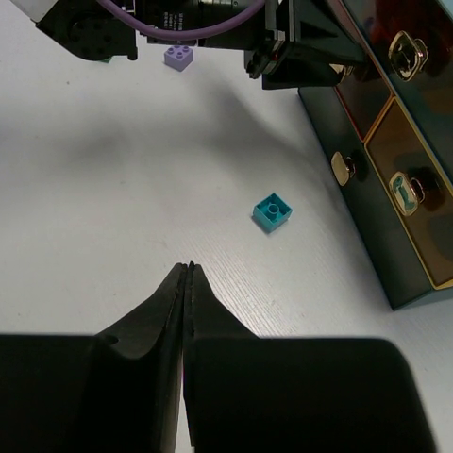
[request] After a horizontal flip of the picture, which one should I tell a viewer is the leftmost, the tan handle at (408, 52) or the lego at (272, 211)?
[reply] The tan handle.
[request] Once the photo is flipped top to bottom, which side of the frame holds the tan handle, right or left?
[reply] Right.
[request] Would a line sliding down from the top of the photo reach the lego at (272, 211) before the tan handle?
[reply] No.
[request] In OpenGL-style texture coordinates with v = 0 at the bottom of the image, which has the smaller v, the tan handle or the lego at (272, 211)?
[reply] The lego.
